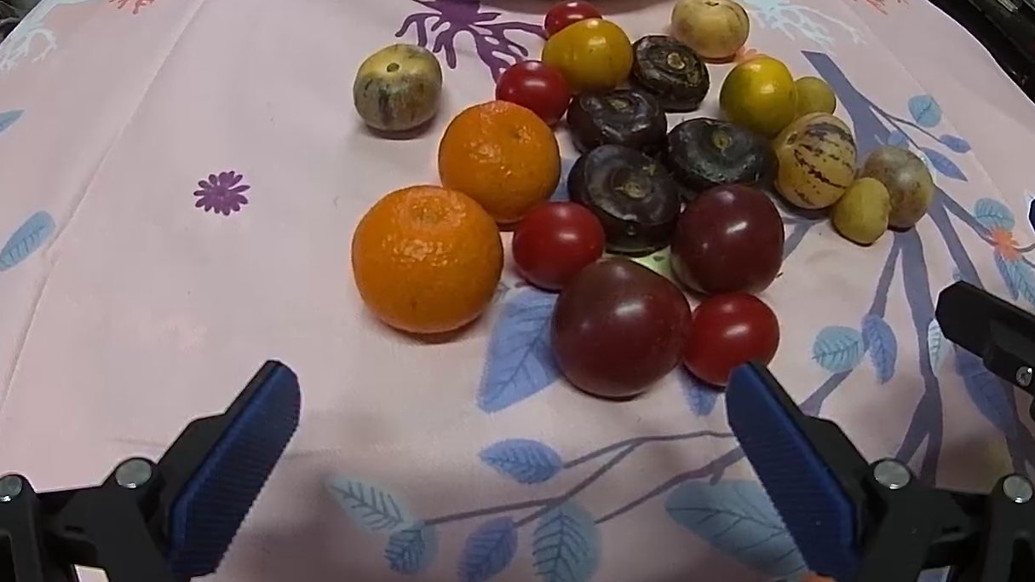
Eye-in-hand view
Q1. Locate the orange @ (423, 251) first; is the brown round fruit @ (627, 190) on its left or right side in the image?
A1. right

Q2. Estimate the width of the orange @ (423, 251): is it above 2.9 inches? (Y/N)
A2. N

